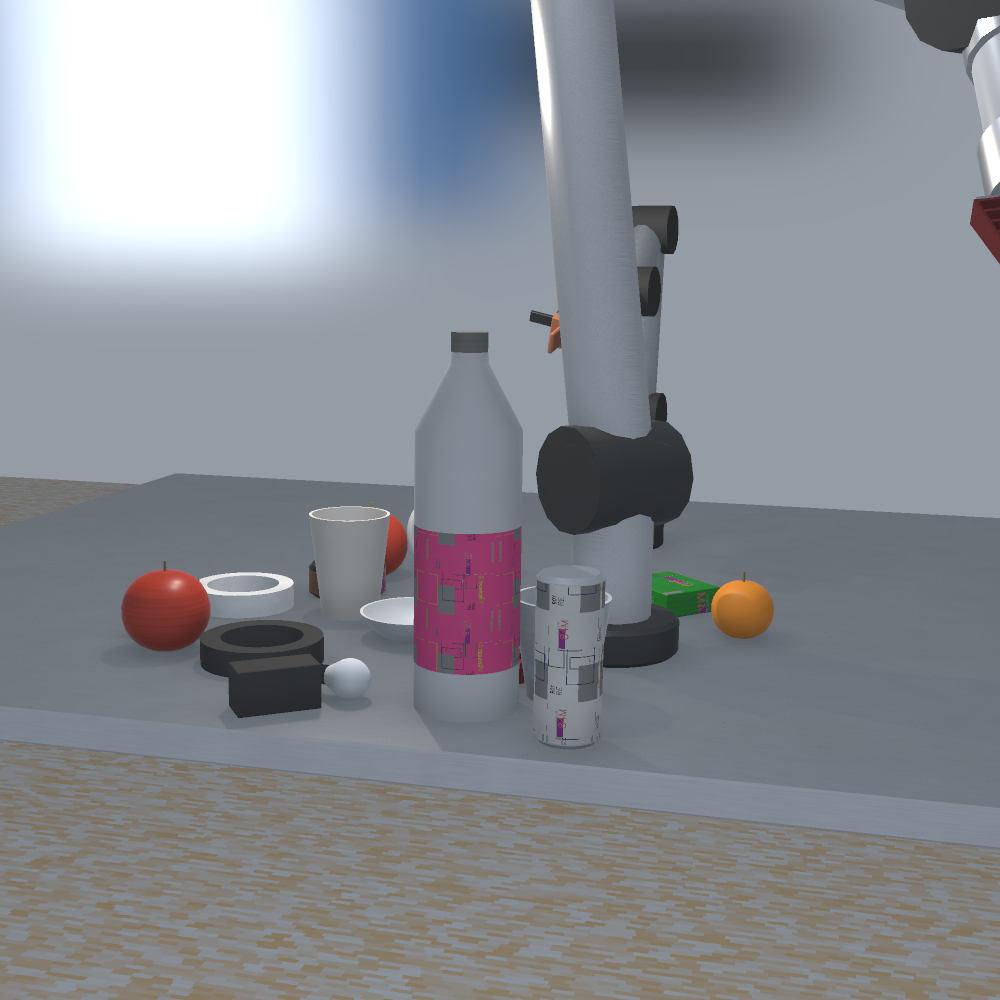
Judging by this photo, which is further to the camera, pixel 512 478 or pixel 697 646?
pixel 697 646

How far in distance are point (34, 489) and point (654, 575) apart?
5259mm

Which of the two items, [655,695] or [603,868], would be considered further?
[603,868]

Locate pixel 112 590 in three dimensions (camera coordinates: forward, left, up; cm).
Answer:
(151.1, 43.1, -10.1)

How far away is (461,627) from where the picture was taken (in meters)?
1.08

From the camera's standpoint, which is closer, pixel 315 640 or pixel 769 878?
pixel 315 640

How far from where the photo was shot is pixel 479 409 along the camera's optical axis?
1062 millimetres

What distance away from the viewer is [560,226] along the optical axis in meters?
1.25

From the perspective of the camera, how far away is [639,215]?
172.3 centimetres

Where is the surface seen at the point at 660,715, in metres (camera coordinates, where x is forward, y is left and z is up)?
(1.118, -0.132, -0.178)

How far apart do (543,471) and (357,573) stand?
0.776 feet

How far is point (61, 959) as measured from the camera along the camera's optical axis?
6.807ft

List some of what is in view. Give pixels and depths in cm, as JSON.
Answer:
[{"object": "cup", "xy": [349, 558], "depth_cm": 137.7}, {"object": "box", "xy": [274, 685], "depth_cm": 110.4}]

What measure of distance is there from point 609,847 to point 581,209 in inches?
61.28

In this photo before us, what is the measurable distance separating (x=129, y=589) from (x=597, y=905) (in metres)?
1.28

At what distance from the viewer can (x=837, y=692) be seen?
118.4cm

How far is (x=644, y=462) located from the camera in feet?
4.06

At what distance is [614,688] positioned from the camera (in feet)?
3.90
